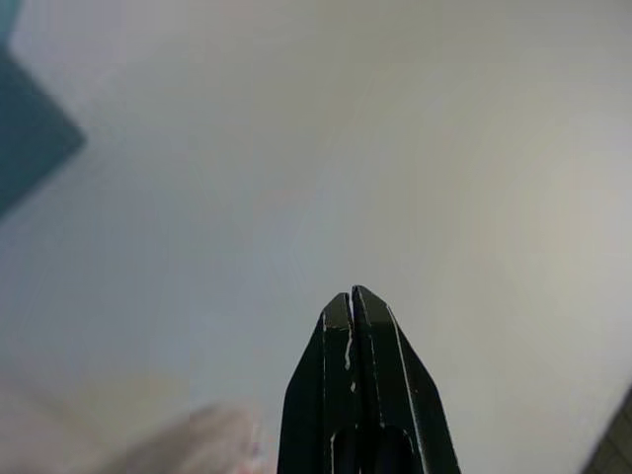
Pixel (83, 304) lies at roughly 84 cm from the camera.
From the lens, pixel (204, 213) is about 88 cm away.
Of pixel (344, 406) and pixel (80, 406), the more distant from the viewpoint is pixel (80, 406).
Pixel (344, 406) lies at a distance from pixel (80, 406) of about 98 cm.
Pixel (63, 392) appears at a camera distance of 83 cm.
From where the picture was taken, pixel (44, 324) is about 82 cm away.
